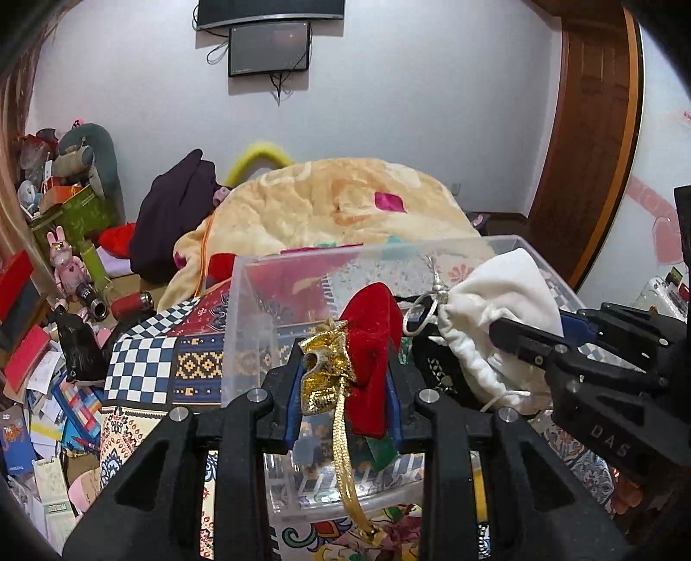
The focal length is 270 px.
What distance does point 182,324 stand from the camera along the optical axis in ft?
0.954

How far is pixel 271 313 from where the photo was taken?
212mm

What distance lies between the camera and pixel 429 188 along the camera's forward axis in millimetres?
764

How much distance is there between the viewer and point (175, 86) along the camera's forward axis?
0.883 meters

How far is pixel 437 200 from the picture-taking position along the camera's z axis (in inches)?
29.15

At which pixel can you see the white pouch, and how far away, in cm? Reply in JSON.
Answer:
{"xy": [508, 293], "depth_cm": 13.6}

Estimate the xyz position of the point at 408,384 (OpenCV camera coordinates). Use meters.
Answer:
(0.021, 0.036, 0.085)

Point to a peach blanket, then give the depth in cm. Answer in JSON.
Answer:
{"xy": [337, 207], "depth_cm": 65.7}

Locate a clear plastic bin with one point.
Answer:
(242, 310)

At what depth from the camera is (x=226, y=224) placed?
1.943 ft

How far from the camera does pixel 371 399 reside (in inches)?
3.69

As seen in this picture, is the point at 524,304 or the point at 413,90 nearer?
the point at 524,304

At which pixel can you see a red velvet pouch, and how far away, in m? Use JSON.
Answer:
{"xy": [372, 341], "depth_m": 0.100}

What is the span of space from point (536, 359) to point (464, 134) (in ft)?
5.954

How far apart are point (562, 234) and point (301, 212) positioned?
207.4cm

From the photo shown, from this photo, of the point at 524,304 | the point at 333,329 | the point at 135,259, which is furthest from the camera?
the point at 135,259

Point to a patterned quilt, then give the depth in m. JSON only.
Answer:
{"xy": [147, 358], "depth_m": 0.187}

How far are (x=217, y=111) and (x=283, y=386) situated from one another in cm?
148.5

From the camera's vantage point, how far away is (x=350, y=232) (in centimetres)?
56.6

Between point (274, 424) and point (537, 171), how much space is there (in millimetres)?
2546

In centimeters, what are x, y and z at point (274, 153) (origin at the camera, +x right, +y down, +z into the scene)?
(-38.6, -67.8, 128.7)

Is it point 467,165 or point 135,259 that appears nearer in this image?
point 135,259

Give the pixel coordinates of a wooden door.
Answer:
(583,143)
